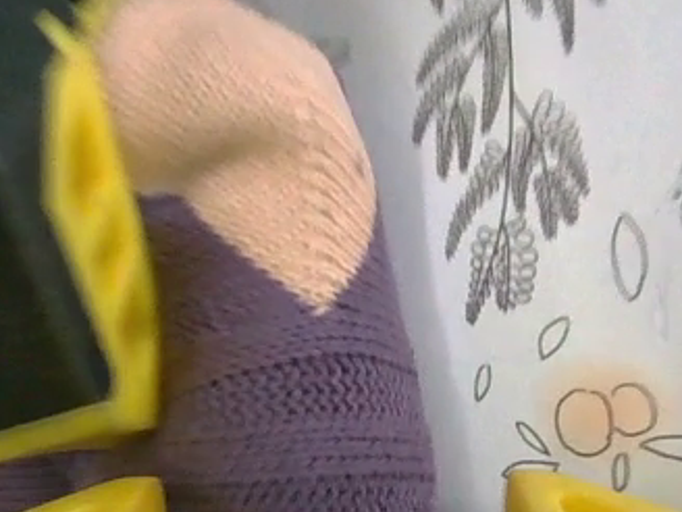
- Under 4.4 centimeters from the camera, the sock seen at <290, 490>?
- no
